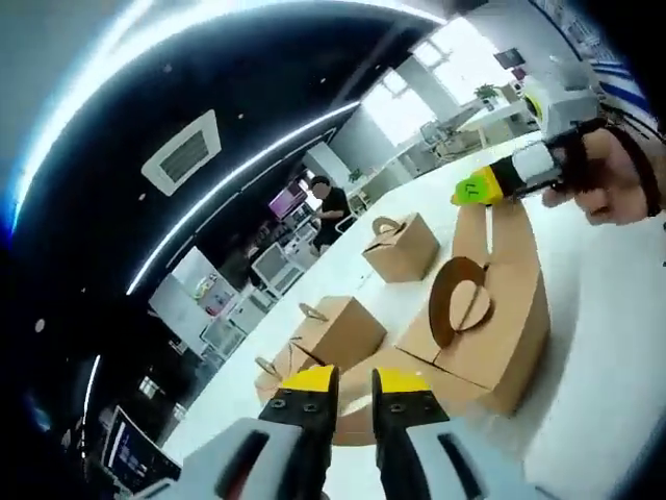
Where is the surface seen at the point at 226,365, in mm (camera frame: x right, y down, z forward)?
(-570, 453, 825)

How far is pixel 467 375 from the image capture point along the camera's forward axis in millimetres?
106

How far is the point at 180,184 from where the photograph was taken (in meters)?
2.013

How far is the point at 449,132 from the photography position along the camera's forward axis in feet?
11.537

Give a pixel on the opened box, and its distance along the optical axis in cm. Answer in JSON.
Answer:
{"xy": [489, 313], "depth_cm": 12.7}

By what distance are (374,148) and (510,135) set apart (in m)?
3.944

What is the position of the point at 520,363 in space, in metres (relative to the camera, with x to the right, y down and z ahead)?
(0.113, 0.063, 0.102)

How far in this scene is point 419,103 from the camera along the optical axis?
356.7cm

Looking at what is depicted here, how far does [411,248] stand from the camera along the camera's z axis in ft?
1.163

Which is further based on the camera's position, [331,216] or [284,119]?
[284,119]

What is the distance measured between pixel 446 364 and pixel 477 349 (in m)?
0.022

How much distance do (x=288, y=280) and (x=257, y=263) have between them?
45.2 cm

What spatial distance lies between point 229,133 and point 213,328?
2733 millimetres

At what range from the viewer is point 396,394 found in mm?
81

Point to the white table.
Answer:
[615,313]

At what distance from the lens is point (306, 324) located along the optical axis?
0.329 m

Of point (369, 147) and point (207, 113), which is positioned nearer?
point (207, 113)

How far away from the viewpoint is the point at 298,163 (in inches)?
218.68

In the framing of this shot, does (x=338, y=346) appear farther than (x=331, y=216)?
No
